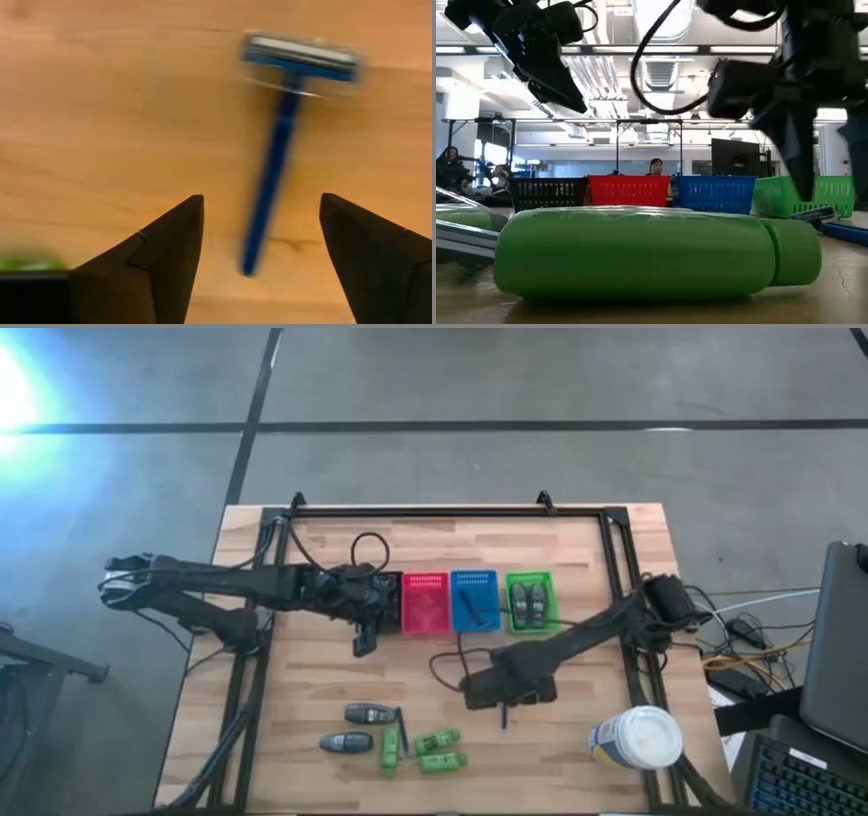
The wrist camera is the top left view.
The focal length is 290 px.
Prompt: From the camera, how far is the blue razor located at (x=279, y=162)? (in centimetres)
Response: Approx. 12.6 cm

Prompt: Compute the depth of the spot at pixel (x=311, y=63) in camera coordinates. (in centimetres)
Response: Approx. 9.9 cm

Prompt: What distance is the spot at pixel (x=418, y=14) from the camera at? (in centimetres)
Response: Approx. 9.8 cm

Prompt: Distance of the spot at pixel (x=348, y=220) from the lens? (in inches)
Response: Approx. 3.2 in

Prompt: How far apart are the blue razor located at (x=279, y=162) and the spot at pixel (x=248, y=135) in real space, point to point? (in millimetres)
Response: Approx. 18 mm

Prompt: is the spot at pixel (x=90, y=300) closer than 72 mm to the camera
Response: Yes

